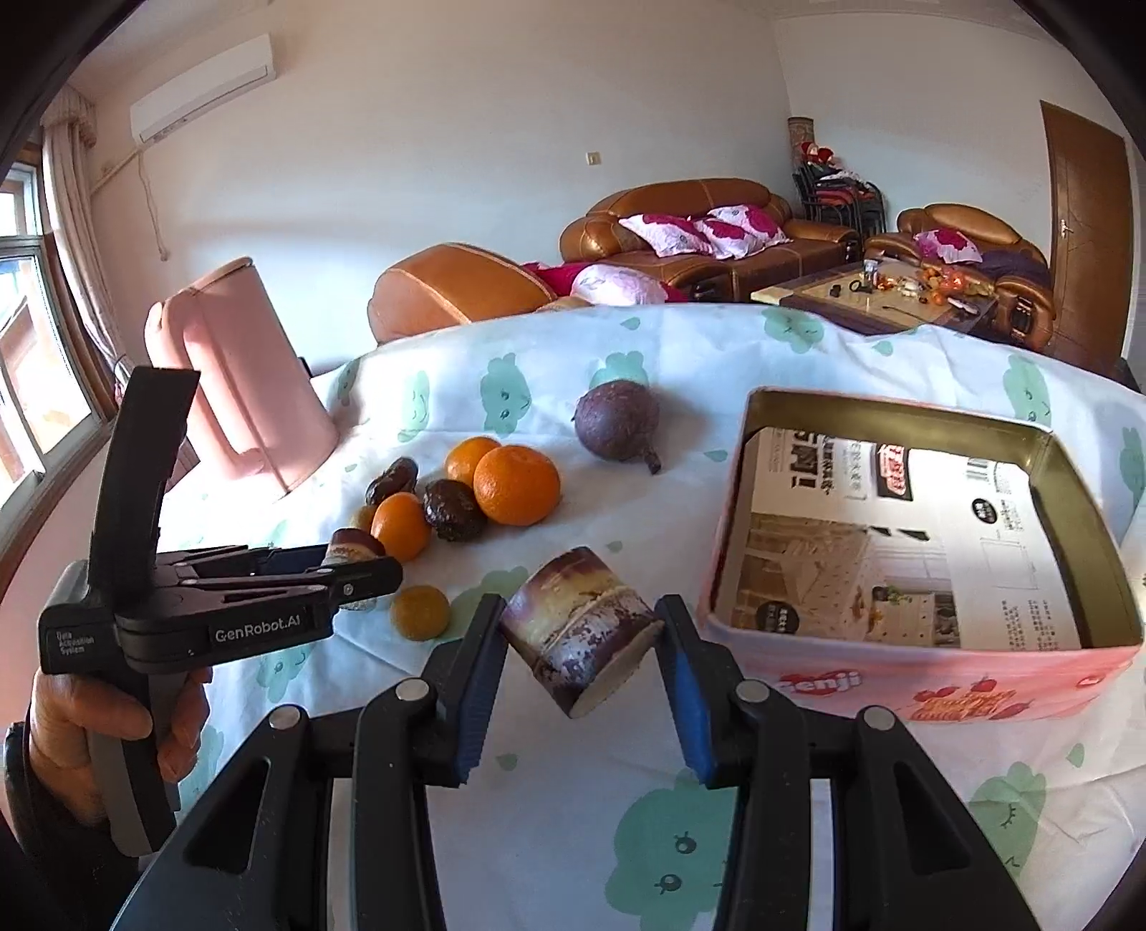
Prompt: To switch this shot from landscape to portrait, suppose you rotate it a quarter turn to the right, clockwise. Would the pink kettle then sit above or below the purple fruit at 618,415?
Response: Above.

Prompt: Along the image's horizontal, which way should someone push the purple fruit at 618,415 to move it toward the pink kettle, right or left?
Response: Left.

